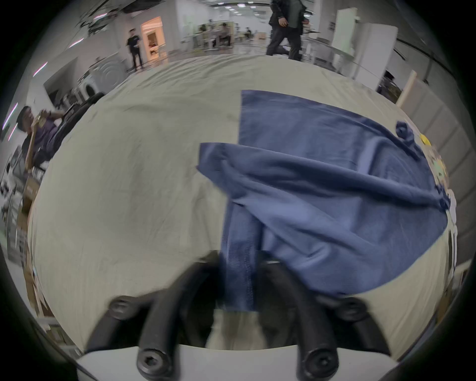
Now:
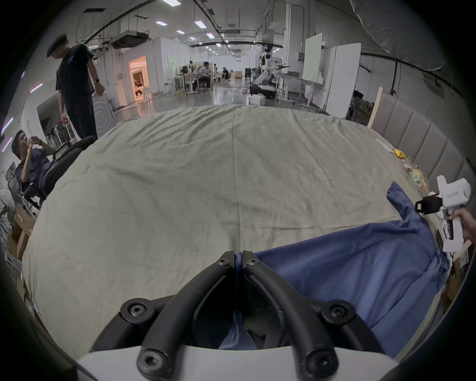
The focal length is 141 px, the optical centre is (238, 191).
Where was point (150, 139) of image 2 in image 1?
[163, 79]
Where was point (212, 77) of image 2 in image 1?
[233, 36]
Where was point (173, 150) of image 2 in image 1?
[186, 84]
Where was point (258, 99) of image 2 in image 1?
[283, 59]
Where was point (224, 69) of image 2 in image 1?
[247, 29]
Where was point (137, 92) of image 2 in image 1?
[152, 52]
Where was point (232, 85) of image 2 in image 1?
[255, 45]
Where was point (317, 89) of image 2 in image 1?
[347, 60]
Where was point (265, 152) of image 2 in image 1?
[290, 90]
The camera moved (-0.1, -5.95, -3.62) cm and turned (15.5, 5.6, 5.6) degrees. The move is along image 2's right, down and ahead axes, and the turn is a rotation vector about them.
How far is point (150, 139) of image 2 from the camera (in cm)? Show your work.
In image 1: (163, 79)
Lens distortion: too large to triangulate
Estimated depth ≈ 42.0 cm
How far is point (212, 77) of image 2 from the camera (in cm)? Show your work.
In image 1: (233, 36)
Lens distortion: too large to triangulate
Estimated depth ≈ 446.4 cm
